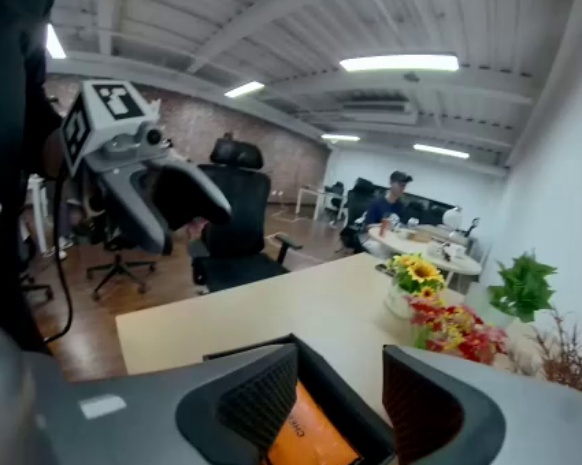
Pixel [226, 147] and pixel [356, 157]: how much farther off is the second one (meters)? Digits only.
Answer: 3.95
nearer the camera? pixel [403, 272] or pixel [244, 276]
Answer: pixel [403, 272]
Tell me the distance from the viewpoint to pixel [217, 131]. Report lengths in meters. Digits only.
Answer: 4.50
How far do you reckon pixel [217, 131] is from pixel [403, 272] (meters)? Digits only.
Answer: 5.06
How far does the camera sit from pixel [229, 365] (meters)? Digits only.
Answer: 0.07
